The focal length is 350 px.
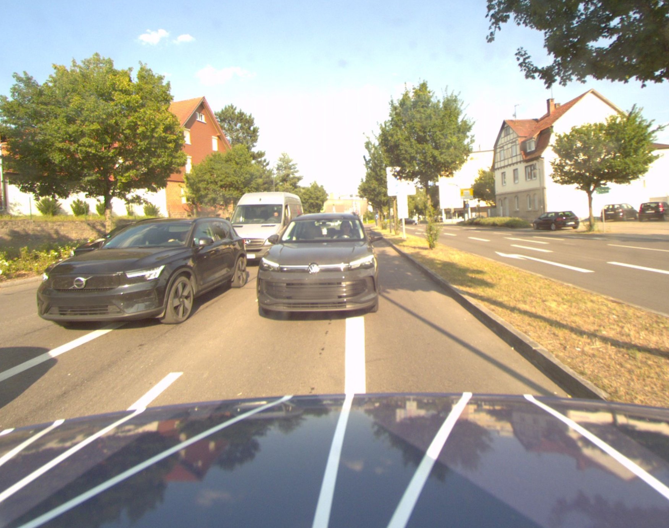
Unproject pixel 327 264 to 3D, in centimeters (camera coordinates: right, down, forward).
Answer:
(-8, -1, 502)

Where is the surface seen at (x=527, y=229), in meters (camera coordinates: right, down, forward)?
(16.59, -2.96, 28.68)

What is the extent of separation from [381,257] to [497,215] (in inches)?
1384

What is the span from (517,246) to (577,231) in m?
11.5

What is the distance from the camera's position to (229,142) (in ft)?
144

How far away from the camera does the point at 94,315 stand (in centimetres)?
468

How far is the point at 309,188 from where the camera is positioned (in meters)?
48.6

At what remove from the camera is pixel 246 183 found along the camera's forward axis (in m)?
25.3

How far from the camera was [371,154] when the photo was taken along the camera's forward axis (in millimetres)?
22595

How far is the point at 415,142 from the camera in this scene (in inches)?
464

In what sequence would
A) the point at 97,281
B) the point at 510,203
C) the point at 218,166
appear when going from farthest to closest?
the point at 510,203 > the point at 218,166 > the point at 97,281

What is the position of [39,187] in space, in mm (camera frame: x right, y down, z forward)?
(-12263, -3241, 14837)

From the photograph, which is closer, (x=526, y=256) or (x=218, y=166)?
(x=526, y=256)

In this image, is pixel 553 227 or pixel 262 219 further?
pixel 553 227

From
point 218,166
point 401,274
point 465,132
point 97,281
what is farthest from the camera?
point 218,166

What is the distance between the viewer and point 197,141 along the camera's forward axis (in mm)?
35347

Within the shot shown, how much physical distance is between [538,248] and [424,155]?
24.8ft

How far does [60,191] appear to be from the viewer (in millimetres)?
14089

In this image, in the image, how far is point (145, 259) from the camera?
18.4 ft

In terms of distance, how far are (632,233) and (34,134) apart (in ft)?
98.7

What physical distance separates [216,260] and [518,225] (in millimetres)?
30600

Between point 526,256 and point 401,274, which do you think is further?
point 526,256

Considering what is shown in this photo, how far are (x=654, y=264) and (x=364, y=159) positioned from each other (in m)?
17.1
